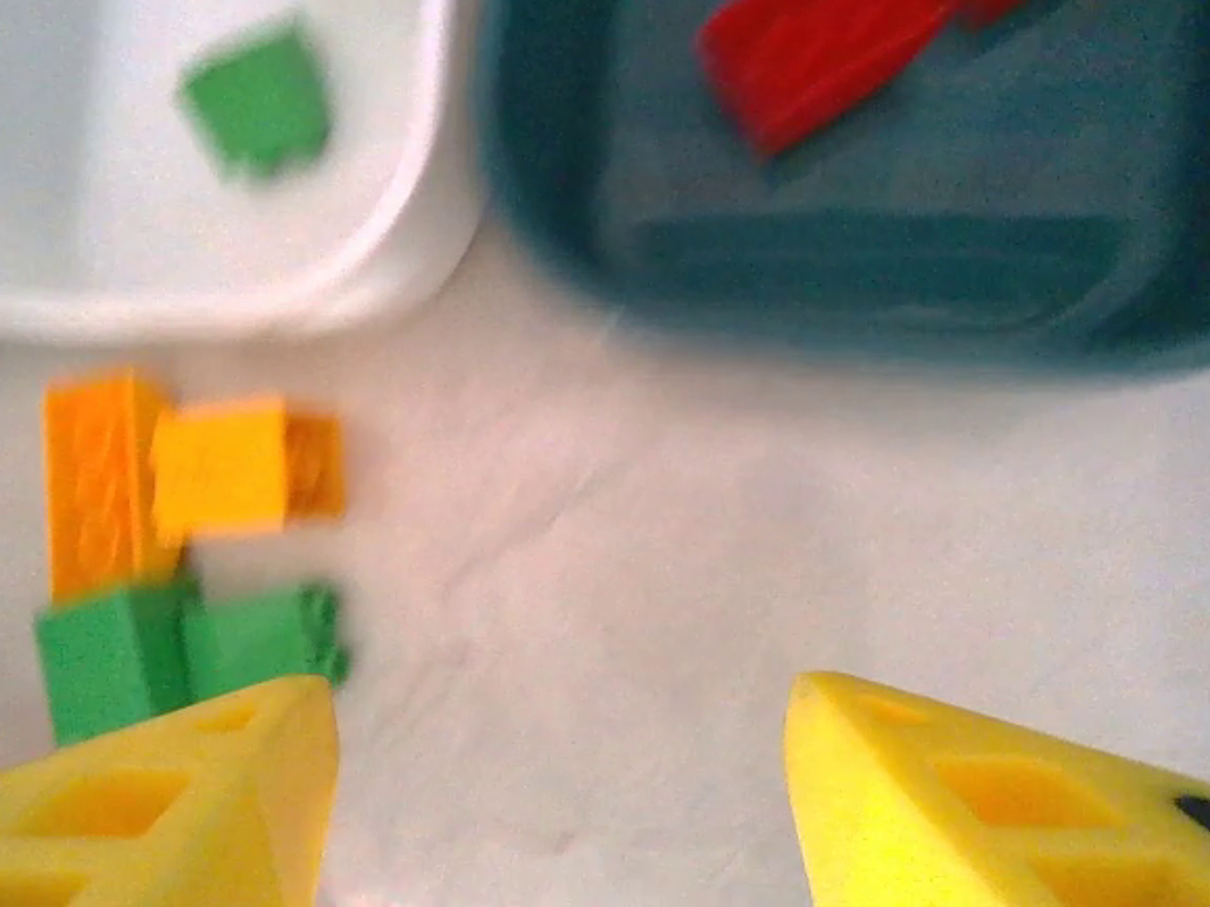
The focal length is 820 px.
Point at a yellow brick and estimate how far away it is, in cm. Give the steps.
Location: (249, 467)
Opposite edges: (156, 477), (339, 457)
Apparent span = √((339 - 156)² + (477 - 457)²) = 184 px
Physical span ≈ 4.8 cm
Distance = focal length · physical span / apparent span = 820 · 4.8 / 184 = 21.4 cm
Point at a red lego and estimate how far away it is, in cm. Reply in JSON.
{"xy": [811, 40], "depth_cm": 19.2}
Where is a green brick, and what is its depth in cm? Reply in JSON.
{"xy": [109, 646], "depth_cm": 21.7}
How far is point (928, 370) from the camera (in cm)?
20.1
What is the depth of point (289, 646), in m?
0.220
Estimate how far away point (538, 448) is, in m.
0.224
